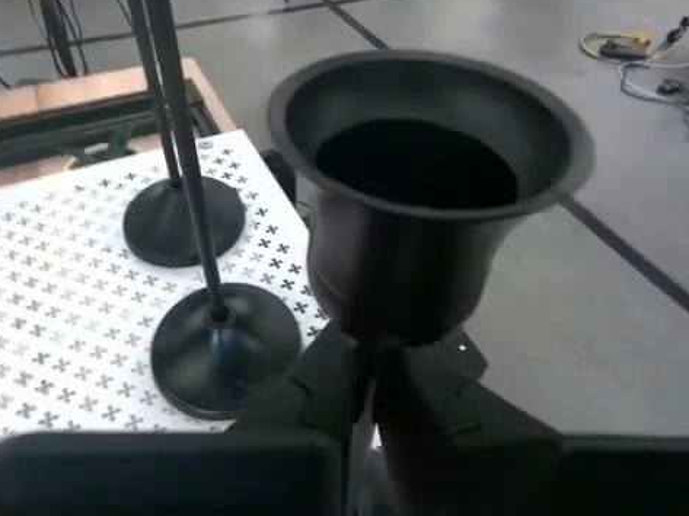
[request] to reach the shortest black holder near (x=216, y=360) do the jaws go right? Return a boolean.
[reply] False
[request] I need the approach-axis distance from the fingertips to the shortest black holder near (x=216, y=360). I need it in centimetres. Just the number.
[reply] 6.6
